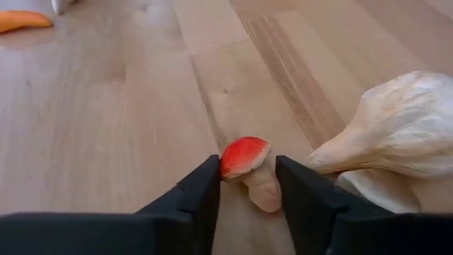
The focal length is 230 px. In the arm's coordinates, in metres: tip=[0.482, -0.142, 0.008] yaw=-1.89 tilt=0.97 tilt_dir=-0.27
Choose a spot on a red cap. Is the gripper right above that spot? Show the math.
Red cap: pixel (246, 159)
Where the gripper would land: (249, 169)
Offset right in the image ≈ -0.001 m
Offset up in the image ≈ 0.001 m
Image right, in the arm's axes = (cos(yaw), sin(yaw)) = (cos(-1.89), sin(-1.89)) = (-0.314, -0.949)
Image up, in the arm's axes = (-sin(yaw), cos(yaw)) = (0.949, -0.314)
Move = offset right × image right + offset up × image up = -0.001 × (-0.314, -0.949) + 0.001 × (0.949, -0.314) = (0.001, 0.001) m
Target = tip + move = (0.482, -0.142) + (0.001, 0.001) = (0.483, -0.141) m
Distance to move = √(0.001² + 0.001²) = 0.001 m
Lined up (within 0.02 m)? 0.001 < 0.02, so yes
